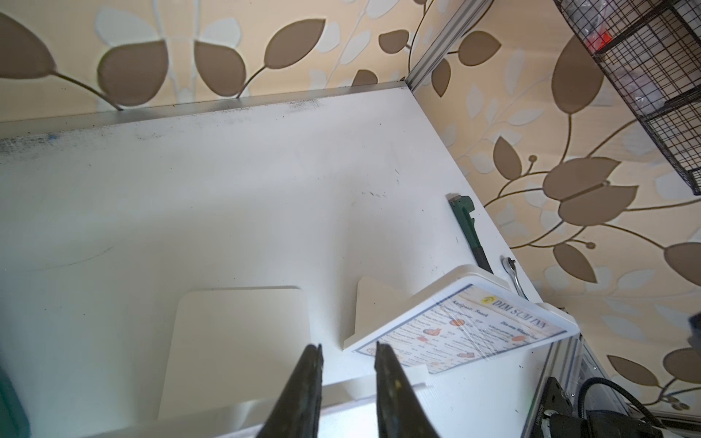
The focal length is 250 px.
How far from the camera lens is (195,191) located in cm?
32.5

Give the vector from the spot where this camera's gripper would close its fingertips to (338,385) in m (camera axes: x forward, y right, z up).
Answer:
(0.025, -0.006, -0.027)

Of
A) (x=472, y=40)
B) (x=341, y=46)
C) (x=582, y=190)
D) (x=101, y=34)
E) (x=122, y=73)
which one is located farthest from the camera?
(x=472, y=40)

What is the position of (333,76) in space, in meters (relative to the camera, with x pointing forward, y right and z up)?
(0.523, -0.033, 0.284)

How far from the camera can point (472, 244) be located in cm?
55.3

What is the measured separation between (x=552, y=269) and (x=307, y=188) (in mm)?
686

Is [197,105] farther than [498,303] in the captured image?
Yes

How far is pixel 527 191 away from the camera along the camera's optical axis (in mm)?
635

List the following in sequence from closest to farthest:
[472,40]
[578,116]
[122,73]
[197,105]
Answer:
[122,73] → [197,105] → [578,116] → [472,40]

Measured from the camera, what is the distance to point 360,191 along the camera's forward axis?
1.518ft

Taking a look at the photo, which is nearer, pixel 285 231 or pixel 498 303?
pixel 498 303

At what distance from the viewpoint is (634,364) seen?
59.6 cm

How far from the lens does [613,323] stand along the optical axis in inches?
23.63

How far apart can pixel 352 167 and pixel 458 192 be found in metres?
0.31

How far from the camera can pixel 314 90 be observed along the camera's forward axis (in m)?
0.51

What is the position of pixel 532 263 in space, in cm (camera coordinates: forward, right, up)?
(68.6, 51.5, -12.0)

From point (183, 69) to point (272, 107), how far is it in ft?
0.44

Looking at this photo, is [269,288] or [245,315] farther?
[269,288]

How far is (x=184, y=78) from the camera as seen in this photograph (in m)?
0.34

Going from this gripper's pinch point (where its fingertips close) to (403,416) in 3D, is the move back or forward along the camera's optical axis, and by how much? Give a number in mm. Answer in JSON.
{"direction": "back", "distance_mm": 35}

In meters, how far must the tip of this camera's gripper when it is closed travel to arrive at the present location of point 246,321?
0.24

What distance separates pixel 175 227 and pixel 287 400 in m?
0.31

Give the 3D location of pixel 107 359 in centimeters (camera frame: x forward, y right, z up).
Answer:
(23.2, -23.2, -12.7)

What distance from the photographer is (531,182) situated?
62.1 cm

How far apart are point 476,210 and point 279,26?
1.827 ft

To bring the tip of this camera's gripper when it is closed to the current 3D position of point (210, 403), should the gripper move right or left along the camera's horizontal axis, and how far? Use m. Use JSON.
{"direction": "left", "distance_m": 0.144}

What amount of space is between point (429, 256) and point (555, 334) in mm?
241
